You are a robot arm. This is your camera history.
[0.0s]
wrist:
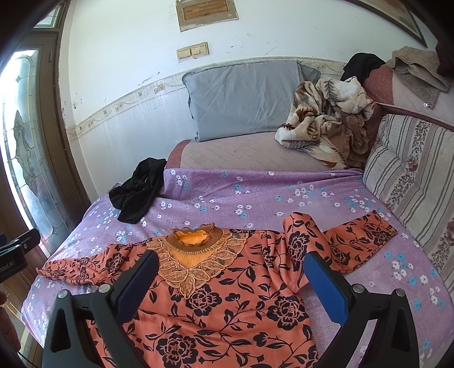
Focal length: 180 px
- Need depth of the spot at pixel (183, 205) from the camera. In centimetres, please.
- About 62.2 centimeters.
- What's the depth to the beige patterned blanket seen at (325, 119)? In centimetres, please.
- About 57.2 centimeters.
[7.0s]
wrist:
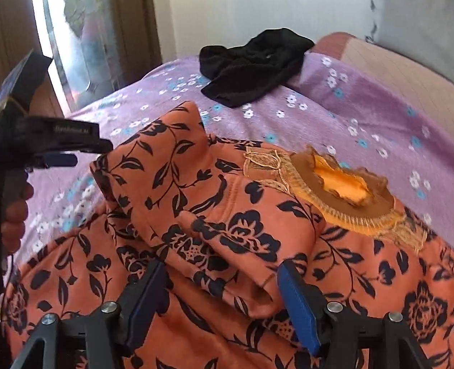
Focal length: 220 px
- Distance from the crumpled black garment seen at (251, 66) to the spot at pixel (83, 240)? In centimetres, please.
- About 49.3 centimeters.
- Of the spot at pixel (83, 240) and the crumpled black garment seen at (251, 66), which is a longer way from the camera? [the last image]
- The crumpled black garment seen at (251, 66).
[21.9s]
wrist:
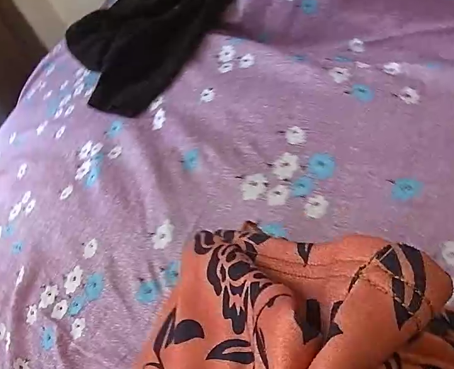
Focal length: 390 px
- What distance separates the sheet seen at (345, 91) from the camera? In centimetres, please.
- About 36.3 centimeters.
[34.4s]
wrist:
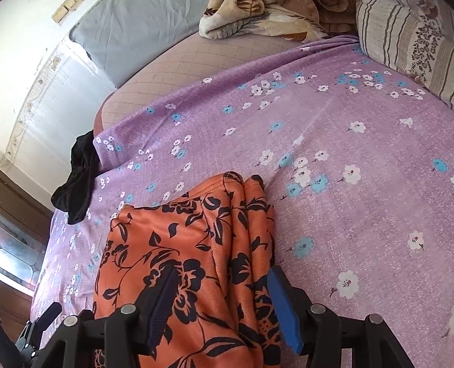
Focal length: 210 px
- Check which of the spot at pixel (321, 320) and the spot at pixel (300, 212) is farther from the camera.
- The spot at pixel (300, 212).
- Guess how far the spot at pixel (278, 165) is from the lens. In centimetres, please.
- About 24.9 centimeters.
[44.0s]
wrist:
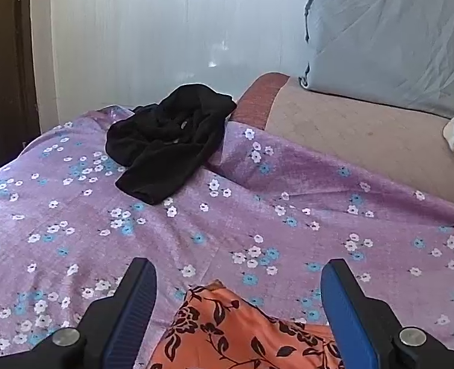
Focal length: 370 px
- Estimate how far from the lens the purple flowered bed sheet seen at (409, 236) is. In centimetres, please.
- About 65.2 centimeters.
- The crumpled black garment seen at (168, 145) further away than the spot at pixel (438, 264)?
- Yes.
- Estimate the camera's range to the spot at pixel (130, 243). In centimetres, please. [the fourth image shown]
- About 24.8 centimeters.
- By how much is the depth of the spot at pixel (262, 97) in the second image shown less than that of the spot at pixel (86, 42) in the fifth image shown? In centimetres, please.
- 71.1 centimeters.
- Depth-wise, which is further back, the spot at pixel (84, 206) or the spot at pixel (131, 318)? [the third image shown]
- The spot at pixel (84, 206).
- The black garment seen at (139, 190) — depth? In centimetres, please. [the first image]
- About 70.0 centimeters.
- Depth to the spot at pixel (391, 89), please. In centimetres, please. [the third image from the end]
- About 34.4 centimeters.
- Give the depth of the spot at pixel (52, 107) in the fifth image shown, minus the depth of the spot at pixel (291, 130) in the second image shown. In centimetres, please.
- 95.5 centimeters.
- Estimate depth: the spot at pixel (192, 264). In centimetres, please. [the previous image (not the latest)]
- About 16.8 centimeters.
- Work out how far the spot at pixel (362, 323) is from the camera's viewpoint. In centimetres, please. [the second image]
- About 6.0 centimeters.
